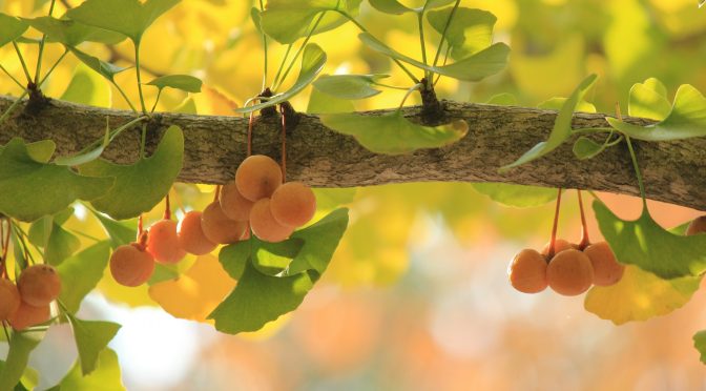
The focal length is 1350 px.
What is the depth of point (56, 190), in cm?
62.2
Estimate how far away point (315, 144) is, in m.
0.715
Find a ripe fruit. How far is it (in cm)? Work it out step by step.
Pixel: (569, 272)
Endpoints: (546, 278), (593, 268)
Apparent size = sqrt((593 - 546)^2 + (278 - 268)^2) = 48 px
Physical size ≈ 2.4 cm
Distance = focal length * physical size / apparent size = 1350 * 2.4 / 48 = 67.5 cm
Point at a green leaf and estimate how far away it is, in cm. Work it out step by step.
Pixel: (457, 68)
Endpoints: (358, 37), (504, 66)
Apparent size = sqrt((504 - 358)^2 + (66 - 37)^2) = 149 px
Physical size ≈ 6.8 cm
Distance = focal length * physical size / apparent size = 1350 * 6.8 / 149 = 61.6 cm
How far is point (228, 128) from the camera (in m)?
0.725
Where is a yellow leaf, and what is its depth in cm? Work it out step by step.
Pixel: (640, 296)
Endpoints: (584, 305), (698, 287)
Apparent size = sqrt((698 - 584)^2 + (305 - 287)^2) = 115 px
Physical size ≈ 6.3 cm
Distance = focal length * physical size / apparent size = 1350 * 6.3 / 115 = 74.0 cm
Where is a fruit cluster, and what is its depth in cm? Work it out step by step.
Pixel: (220, 222)
Endpoints: (110, 268), (306, 186)
Apparent size = sqrt((306 - 110)^2 + (268 - 186)^2) = 212 px
Physical size ≈ 10.7 cm
Distance = focal length * physical size / apparent size = 1350 * 10.7 / 212 = 68.1 cm
